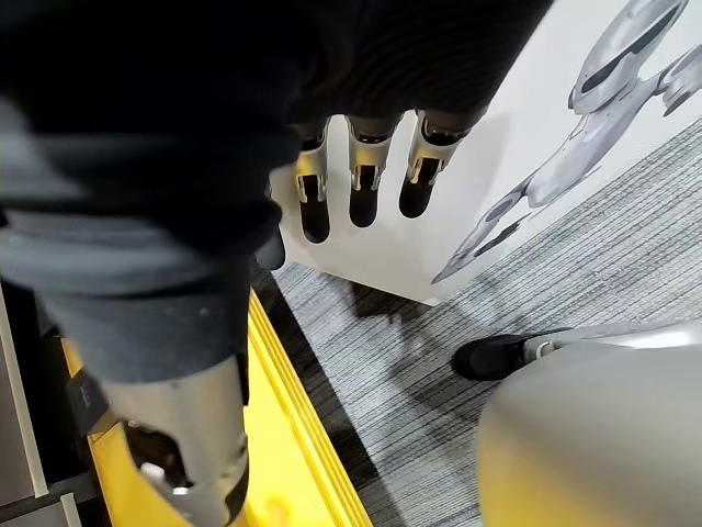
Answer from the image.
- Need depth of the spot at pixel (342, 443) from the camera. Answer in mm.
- 624 millimeters, roughly.
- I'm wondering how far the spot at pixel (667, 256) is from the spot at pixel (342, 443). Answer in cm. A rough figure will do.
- Looks like 59 centimeters.
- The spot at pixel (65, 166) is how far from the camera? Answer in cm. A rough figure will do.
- Depth: 4 centimeters.
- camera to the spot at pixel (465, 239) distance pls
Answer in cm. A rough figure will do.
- It's about 35 centimeters away.
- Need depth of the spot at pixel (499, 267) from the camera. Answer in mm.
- Close to 532 millimeters.
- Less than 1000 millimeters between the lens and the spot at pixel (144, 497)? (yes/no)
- Yes
